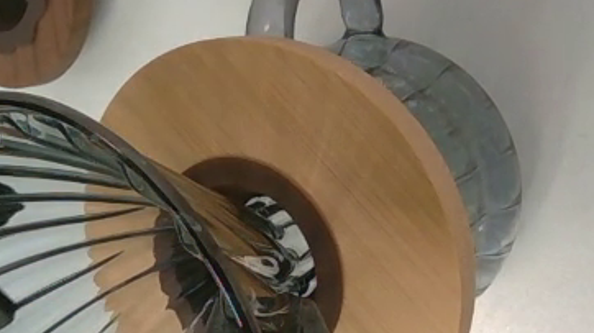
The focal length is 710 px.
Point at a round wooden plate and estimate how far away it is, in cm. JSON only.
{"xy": [258, 115], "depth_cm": 17.1}
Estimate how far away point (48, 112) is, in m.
0.133
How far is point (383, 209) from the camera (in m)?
0.161
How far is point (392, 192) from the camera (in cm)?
15.9
